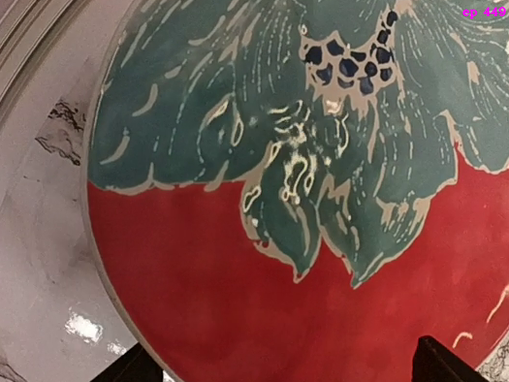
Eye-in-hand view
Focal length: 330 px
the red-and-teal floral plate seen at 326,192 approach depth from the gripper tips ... 3.9 cm.
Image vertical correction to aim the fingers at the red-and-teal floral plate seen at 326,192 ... Up.
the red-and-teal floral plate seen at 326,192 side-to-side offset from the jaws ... 1.4 cm right.
